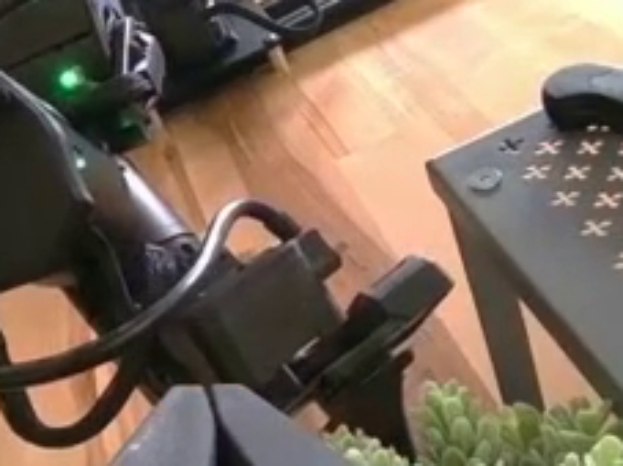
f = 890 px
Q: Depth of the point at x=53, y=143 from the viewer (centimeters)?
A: 27 centimeters
